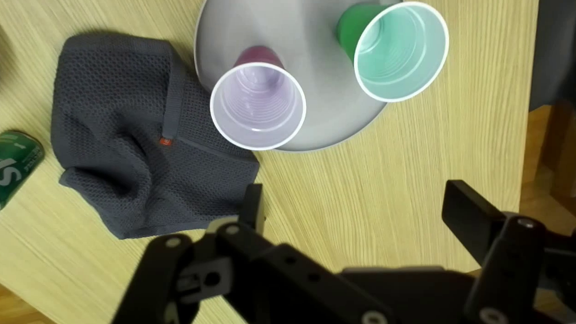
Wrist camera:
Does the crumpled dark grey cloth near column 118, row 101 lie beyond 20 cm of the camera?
yes
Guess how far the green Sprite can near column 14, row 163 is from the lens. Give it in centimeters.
about 39.8 cm
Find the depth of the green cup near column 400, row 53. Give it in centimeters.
about 37.0 cm
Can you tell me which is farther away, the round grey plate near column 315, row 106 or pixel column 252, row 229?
the round grey plate near column 315, row 106
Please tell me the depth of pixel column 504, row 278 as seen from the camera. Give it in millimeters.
about 85 mm
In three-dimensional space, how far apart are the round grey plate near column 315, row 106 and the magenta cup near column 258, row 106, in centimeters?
about 8.2 cm
